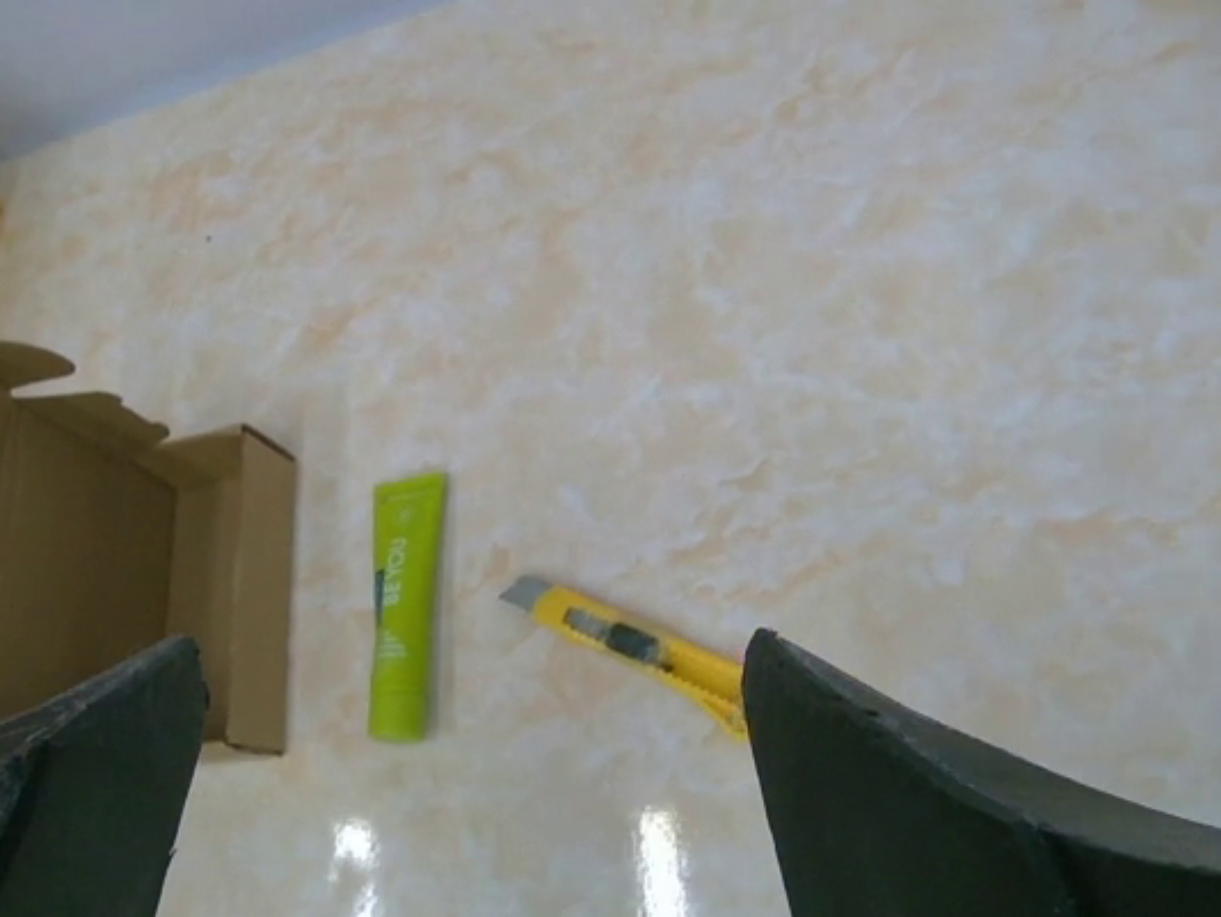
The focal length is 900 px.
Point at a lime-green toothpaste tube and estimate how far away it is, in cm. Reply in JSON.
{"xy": [410, 506], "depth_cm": 50.7}
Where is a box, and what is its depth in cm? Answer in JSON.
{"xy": [90, 538], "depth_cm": 49.4}
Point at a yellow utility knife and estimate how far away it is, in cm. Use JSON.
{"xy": [677, 664], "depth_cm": 43.1}
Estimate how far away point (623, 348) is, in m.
0.50
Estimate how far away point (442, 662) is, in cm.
48.3
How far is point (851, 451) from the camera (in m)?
0.44
